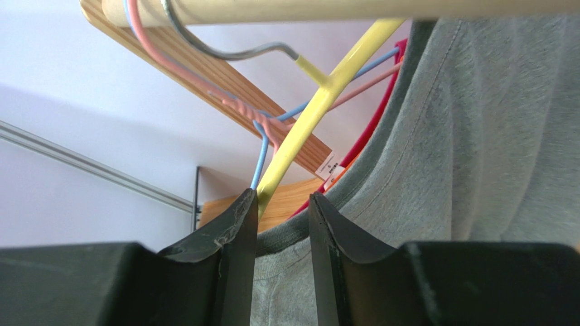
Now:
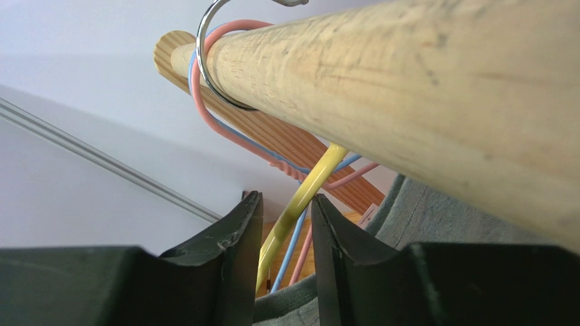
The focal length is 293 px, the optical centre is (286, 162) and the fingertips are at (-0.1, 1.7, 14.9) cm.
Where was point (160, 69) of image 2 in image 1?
[90, 17]
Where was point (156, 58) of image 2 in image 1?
[84, 4]
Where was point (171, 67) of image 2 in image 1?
[104, 15]
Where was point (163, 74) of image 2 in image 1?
[95, 24]
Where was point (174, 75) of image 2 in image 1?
[108, 25]
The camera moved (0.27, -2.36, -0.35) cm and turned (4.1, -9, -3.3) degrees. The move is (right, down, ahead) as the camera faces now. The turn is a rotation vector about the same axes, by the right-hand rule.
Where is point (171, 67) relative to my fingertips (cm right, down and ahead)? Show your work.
Same point in image 1: (104, 15)
Lens distortion: small, but the point shifts too little to triangulate reliably
Depth by eye ≈ 26.1 cm
Right of the camera = (x - centre x) · depth / focal length = (171 - 286) · 26.1 / 293 = -10.2 cm
Down from the camera = (y - centre y) · depth / focal length = (67 - 162) · 26.1 / 293 = -8.5 cm
From the fingertips = (right, down, depth) - fingertips = (-10.2, -8.5, 26.1) - (-0.1, 1.7, 14.9) = (-10.1, -10.2, 11.2) cm
Would closing now pinch that exact spot? no
